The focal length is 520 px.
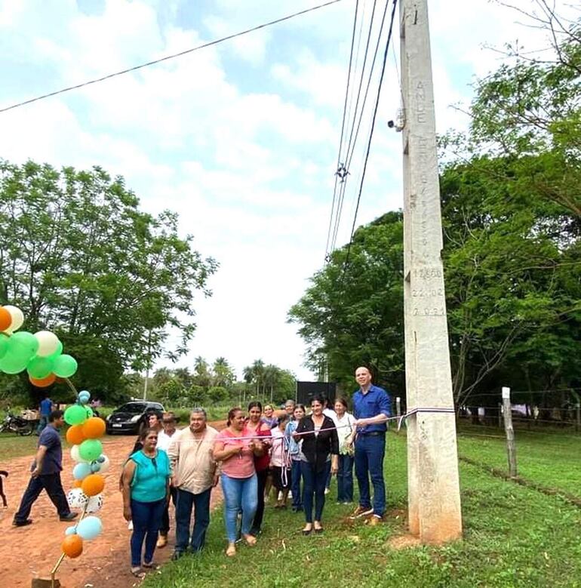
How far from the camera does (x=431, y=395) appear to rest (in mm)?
4715

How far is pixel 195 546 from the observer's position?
18.1ft

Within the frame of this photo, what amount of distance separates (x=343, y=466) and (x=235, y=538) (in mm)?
2255

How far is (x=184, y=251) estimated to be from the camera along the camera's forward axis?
22.9 metres

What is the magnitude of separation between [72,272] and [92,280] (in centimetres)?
128

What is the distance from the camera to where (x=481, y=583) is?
12.5 feet

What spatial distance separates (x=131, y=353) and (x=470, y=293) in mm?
13218

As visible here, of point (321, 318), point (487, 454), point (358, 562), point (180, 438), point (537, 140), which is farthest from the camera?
point (321, 318)

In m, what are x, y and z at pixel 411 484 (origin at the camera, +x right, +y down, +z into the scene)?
(1.17, 1.84, 5.04)

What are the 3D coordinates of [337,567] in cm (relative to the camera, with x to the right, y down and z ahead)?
(40, 230, 440)

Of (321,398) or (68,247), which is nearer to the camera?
(321,398)

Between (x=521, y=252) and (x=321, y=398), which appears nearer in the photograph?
(x=321, y=398)

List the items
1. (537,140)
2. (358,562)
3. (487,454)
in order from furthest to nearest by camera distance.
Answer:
(487,454) → (537,140) → (358,562)

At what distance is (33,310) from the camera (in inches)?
781

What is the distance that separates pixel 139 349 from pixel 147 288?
250 centimetres

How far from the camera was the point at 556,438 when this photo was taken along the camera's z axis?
63.4 feet

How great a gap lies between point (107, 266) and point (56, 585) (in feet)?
55.4

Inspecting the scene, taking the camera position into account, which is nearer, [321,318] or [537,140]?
[537,140]

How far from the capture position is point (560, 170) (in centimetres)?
863

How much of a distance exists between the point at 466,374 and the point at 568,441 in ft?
25.0

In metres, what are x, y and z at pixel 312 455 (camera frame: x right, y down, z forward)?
(0.24, 1.78, 5.76)

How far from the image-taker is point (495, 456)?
40.1ft

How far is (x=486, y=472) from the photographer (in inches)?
371
